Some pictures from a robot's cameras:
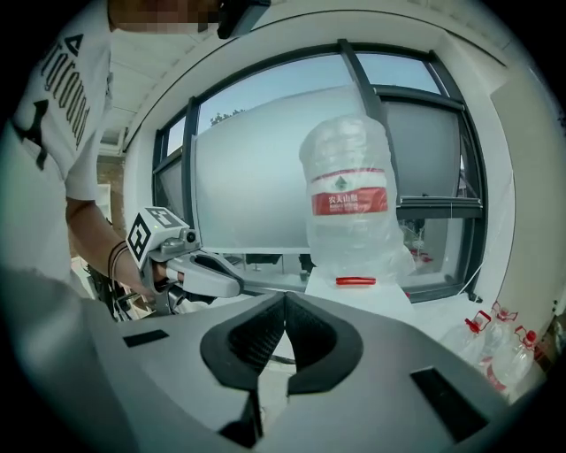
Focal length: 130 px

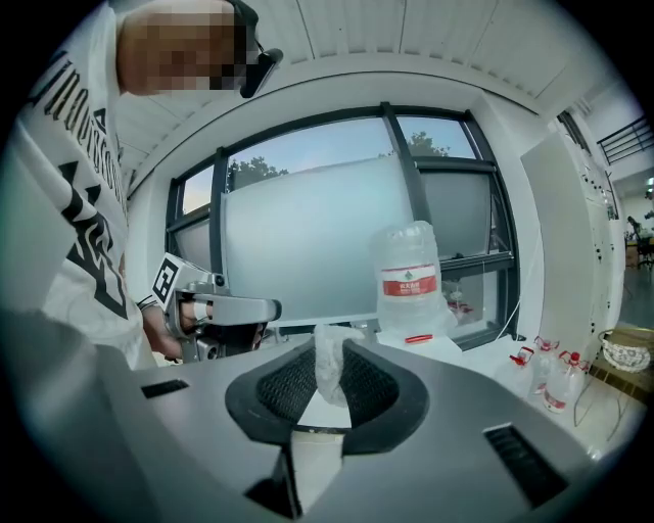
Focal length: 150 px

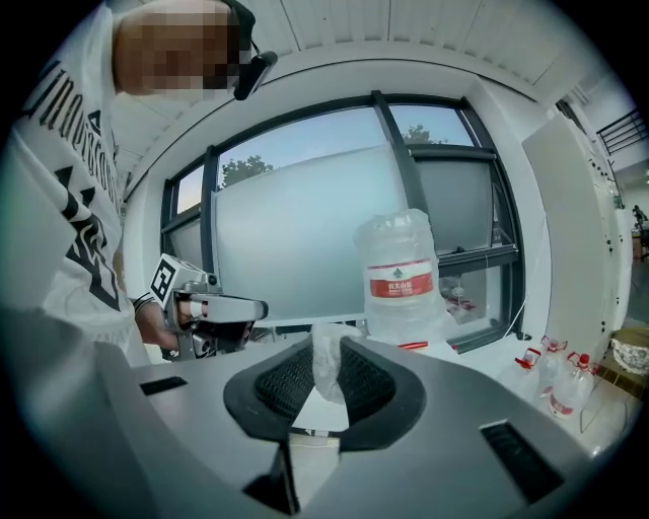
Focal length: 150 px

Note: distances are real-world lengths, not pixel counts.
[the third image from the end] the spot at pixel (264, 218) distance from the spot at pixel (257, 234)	14.8 cm
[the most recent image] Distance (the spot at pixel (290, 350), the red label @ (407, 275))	41.7 cm
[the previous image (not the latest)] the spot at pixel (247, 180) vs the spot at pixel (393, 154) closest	The spot at pixel (393, 154)
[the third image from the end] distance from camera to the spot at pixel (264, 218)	102.9 cm
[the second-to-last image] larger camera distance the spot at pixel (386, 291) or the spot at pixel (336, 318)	The spot at pixel (336, 318)
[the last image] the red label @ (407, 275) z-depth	41.0 cm
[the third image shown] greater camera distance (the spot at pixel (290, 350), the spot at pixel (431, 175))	The spot at pixel (431, 175)
